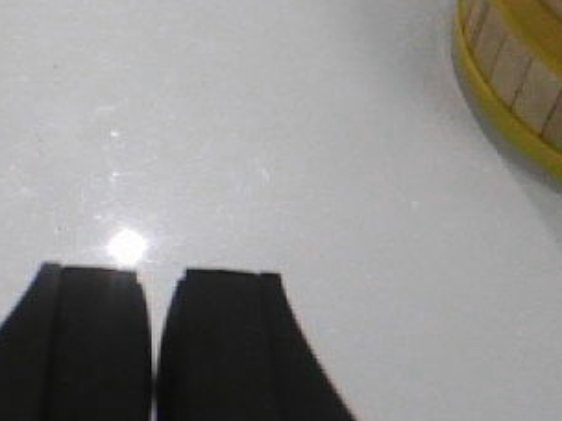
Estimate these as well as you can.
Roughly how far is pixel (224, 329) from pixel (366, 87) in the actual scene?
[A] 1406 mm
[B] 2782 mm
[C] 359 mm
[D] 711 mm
[C] 359 mm
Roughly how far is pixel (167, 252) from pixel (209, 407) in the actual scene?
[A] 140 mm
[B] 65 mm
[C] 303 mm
[C] 303 mm
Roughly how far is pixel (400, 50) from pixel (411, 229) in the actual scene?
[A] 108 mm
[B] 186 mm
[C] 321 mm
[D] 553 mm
[A] 108 mm
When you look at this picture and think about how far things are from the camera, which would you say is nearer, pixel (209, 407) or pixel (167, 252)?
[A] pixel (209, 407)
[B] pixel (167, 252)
[A] pixel (209, 407)
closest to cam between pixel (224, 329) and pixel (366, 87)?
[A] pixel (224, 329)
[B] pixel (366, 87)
[A] pixel (224, 329)
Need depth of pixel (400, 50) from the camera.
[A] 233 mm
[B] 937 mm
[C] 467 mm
[C] 467 mm
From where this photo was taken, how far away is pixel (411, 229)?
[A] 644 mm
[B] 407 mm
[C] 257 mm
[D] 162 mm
[B] 407 mm
